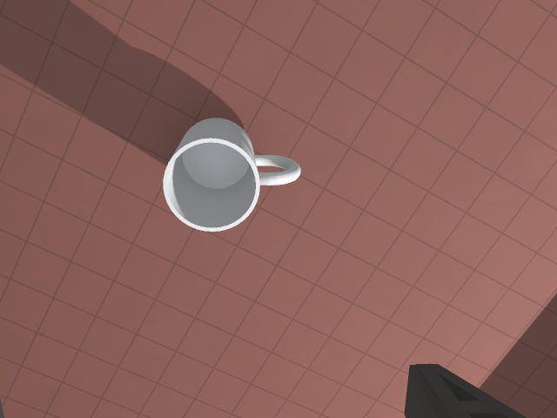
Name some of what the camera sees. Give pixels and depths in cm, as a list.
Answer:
- mug (219, 176): 45.1 cm

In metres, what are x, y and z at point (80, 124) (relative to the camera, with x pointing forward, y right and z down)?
(0.427, -0.184, -0.078)

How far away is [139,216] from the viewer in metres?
0.460

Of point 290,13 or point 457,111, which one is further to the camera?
point 457,111

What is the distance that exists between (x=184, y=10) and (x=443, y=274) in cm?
36.9

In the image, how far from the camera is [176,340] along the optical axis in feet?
1.666

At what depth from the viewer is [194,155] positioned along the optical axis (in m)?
0.443

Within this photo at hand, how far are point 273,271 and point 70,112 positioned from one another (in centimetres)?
25.2

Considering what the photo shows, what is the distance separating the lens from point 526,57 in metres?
0.448

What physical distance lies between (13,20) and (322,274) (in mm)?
375

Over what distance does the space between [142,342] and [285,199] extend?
0.727 ft

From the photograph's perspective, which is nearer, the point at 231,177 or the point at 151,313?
the point at 231,177

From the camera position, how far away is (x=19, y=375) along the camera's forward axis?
0.504 metres

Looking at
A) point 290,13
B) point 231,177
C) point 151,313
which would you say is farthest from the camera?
point 151,313

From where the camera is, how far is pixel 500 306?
531 mm

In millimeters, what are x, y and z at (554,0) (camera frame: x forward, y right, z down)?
(435, 245, -186)

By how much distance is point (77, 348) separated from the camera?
0.500 meters

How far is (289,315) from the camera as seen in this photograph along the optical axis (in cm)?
51.1
